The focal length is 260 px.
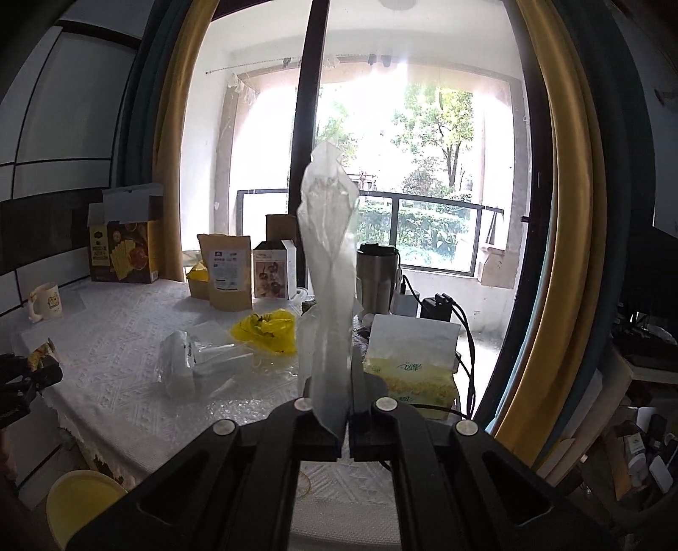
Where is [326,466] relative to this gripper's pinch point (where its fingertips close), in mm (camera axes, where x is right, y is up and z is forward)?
(-17, -147, 84)

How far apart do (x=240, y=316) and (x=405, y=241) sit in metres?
1.924

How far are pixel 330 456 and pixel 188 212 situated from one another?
7.887 ft

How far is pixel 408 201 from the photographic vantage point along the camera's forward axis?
2.156 metres

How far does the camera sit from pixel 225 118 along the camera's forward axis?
6.591ft

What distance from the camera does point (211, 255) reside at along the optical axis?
1.863ft

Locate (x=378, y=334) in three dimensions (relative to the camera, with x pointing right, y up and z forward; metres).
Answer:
(0.045, -0.064, 0.321)

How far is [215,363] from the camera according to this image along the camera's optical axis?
0.308 m

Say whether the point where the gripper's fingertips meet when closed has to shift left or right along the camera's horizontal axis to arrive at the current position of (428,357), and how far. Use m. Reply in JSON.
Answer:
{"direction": "right", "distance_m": 0.108}

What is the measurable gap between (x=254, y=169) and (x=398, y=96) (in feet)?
5.078

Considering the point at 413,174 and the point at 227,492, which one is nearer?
the point at 227,492

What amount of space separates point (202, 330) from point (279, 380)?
21.9cm

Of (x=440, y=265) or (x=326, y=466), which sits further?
(x=440, y=265)

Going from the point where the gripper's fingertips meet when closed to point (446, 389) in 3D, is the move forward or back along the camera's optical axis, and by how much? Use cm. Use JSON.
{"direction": "forward", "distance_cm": 13.8}

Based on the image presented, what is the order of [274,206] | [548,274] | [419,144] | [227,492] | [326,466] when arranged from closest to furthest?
[227,492] < [326,466] < [548,274] < [419,144] < [274,206]

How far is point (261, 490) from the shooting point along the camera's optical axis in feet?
0.142

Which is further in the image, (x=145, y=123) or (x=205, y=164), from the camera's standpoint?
(x=205, y=164)

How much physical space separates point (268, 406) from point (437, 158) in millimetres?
2339

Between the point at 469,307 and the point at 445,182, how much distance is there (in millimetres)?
1132

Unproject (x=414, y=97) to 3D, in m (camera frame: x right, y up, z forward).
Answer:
(0.645, 1.676, 1.848)

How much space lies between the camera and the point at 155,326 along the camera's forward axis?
1.520 ft

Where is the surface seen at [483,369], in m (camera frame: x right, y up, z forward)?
(1.091, -0.671, 1.723)

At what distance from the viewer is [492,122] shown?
1.725 m

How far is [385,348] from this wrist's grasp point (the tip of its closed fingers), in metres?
0.203

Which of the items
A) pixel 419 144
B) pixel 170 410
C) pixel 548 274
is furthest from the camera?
pixel 419 144

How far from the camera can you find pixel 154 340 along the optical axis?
412 mm

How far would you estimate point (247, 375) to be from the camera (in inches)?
13.98
